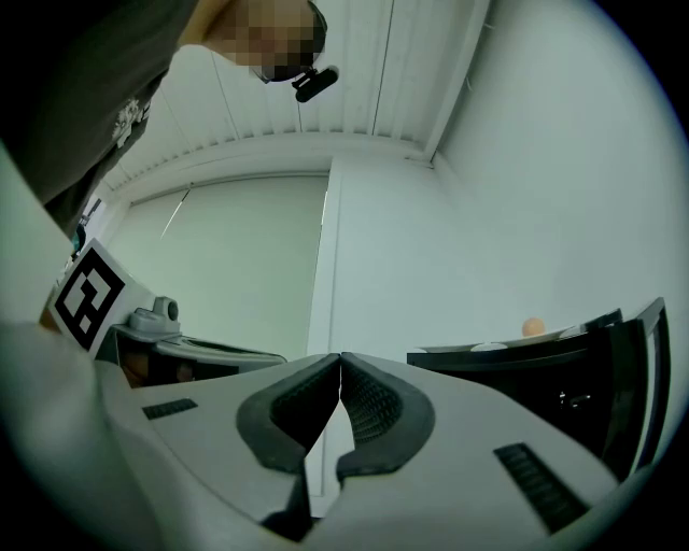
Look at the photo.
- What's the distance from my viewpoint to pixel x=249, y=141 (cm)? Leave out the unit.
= 128.7
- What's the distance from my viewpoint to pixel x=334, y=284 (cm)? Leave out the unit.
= 81.3
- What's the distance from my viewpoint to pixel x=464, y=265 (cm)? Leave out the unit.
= 88.6
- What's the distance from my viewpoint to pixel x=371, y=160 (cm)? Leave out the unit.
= 131.2
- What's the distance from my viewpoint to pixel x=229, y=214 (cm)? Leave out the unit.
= 124.5
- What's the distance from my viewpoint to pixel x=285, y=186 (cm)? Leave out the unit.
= 139.6
